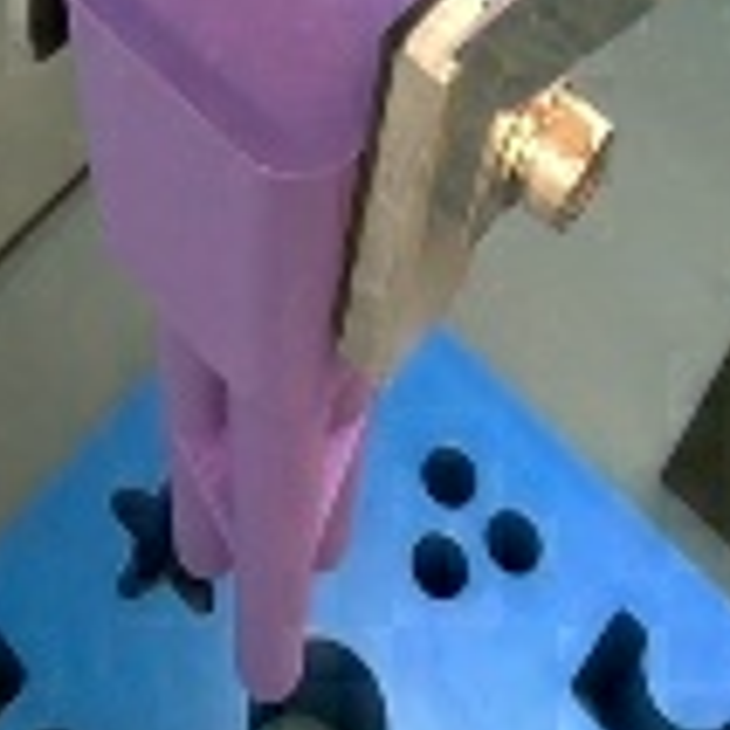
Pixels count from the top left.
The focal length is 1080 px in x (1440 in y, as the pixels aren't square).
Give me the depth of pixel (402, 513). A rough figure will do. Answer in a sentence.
Looking through the camera, pixel (402, 513) is about 37 centimeters away.
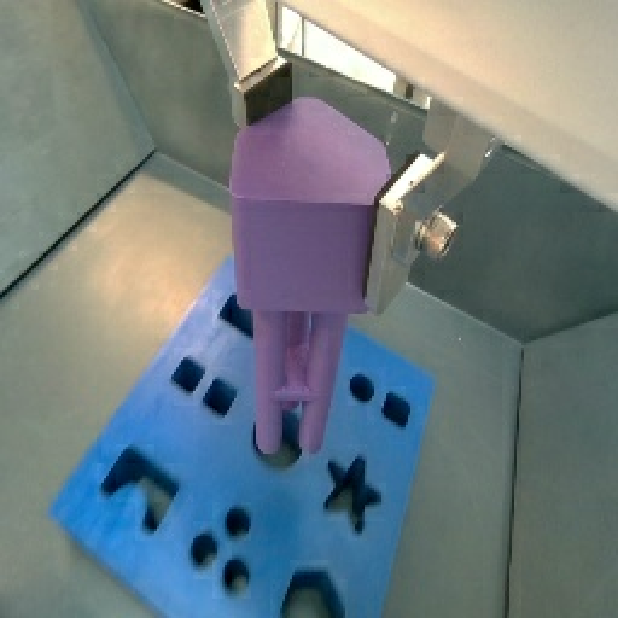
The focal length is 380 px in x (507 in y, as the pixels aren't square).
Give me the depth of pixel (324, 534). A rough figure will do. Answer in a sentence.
Looking through the camera, pixel (324, 534) is about 27 centimeters away.
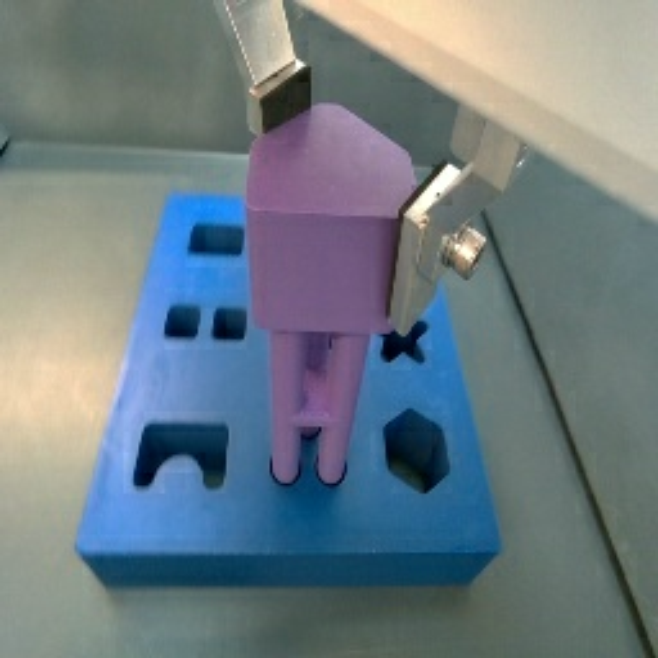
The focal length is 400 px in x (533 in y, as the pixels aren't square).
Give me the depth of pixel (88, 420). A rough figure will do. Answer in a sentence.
Looking through the camera, pixel (88, 420) is about 29 centimeters away.
